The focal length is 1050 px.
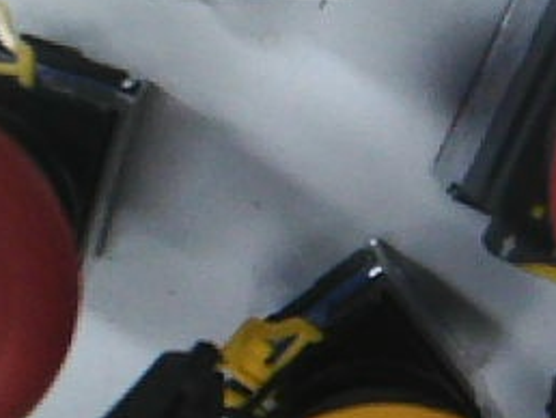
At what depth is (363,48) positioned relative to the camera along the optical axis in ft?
0.567

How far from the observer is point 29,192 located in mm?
101

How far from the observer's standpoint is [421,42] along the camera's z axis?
17.3cm

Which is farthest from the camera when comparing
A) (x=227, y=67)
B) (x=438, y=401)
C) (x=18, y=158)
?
(x=227, y=67)

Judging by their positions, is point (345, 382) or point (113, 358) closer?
point (345, 382)

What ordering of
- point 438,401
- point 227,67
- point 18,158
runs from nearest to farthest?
point 18,158 < point 438,401 < point 227,67

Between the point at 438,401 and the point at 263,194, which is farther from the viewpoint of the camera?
the point at 263,194

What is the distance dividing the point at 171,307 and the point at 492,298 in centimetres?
5.5

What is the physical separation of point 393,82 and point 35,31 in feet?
0.189

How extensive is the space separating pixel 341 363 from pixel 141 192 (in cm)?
4.8

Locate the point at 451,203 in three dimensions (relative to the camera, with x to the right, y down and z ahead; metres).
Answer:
(0.029, -0.001, 0.178)

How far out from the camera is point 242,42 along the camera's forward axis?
0.173m

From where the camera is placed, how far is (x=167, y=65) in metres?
0.173

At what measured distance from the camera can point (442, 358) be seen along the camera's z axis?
15.3cm

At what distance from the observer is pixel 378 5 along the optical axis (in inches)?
6.76

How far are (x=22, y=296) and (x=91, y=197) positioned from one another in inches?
1.68

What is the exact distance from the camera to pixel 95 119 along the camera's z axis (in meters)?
0.139

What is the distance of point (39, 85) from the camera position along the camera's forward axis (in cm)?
13.7

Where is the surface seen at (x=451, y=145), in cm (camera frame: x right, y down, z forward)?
(2.8, -1.0, 16.9)

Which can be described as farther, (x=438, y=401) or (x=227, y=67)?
(x=227, y=67)

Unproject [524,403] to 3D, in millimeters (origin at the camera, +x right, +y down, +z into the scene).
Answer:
(44, 35, 185)

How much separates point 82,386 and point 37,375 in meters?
0.081

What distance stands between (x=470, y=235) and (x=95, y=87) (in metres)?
0.069
